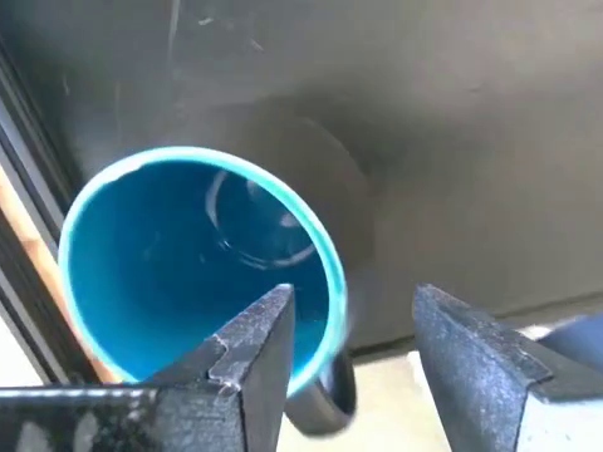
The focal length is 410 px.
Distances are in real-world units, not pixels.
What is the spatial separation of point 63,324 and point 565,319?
31.5 centimetres

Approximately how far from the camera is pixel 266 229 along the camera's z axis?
227 mm

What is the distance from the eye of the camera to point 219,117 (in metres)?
0.214

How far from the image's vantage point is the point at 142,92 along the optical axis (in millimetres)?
217

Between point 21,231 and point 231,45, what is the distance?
6.81 inches

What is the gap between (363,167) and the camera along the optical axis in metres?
0.211

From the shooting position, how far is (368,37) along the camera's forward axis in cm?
18.9

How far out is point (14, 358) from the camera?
0.292 metres

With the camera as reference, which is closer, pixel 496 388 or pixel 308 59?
pixel 496 388

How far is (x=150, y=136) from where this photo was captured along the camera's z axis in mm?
225

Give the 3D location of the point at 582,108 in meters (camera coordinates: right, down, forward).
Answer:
(0.131, -0.055, 0.184)

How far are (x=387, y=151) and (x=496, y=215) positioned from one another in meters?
0.066

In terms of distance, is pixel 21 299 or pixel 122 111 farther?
pixel 21 299

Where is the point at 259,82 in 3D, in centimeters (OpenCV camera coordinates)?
(-2.1, -7.2, 20.5)

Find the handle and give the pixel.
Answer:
[333, 389]

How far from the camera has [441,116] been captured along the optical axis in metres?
0.196

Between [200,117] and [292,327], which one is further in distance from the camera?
[200,117]

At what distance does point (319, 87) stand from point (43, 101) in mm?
153
